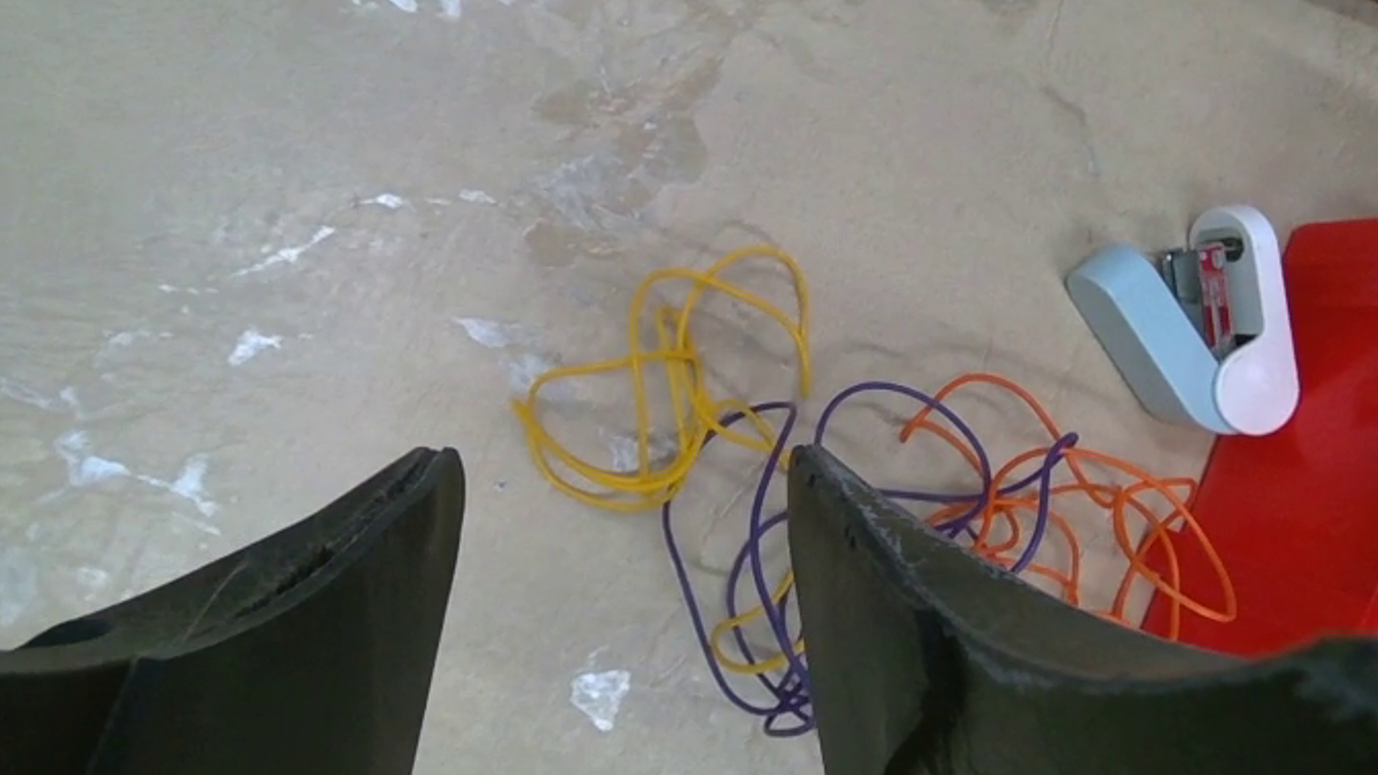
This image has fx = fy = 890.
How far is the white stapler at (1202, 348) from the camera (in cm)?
26.1
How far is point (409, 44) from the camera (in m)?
0.232
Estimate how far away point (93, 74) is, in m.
0.219
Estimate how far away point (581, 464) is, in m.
0.243
